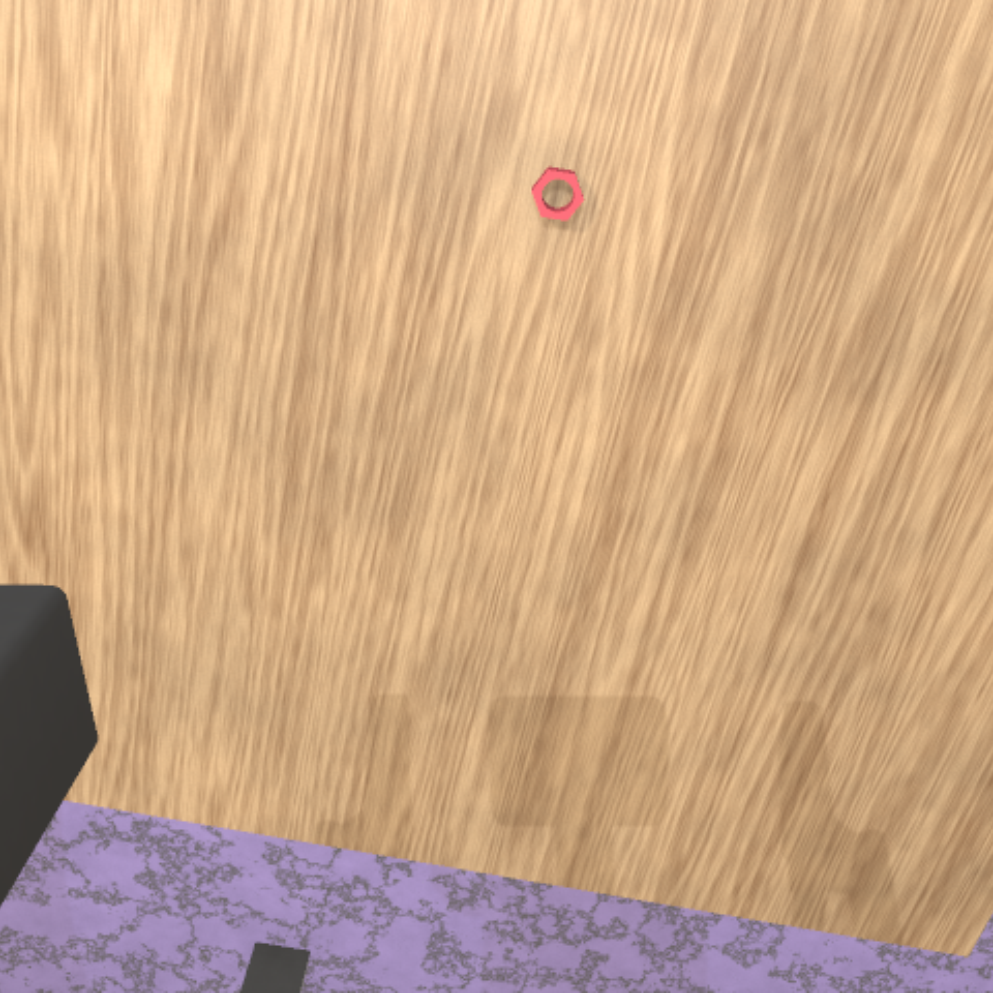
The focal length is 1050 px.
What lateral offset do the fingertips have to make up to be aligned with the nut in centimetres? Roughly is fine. Left 1 cm
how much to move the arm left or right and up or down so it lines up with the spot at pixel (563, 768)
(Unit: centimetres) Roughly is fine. Left 0 cm, down 20 cm
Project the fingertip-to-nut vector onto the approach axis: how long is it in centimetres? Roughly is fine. 22 cm
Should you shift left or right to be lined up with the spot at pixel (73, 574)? Left
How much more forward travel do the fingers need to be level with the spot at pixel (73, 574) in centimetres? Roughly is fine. 22 cm
